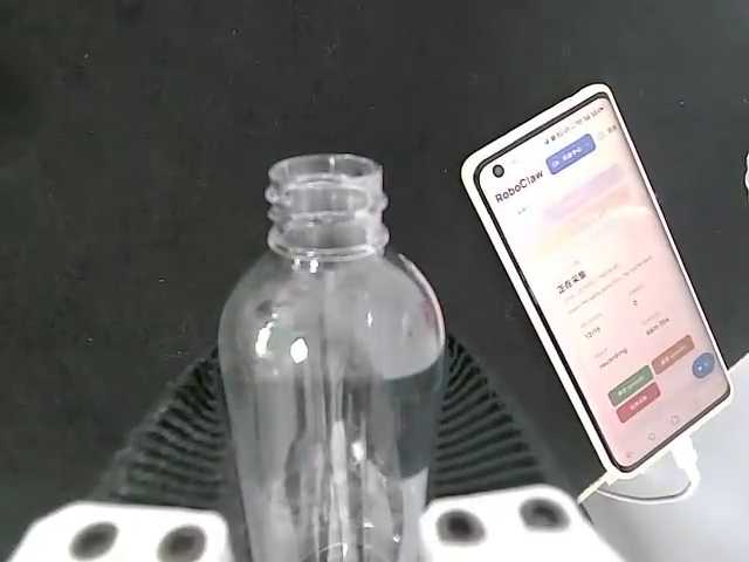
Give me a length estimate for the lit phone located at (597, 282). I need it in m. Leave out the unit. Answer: 0.155
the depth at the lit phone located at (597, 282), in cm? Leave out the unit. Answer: 22.1
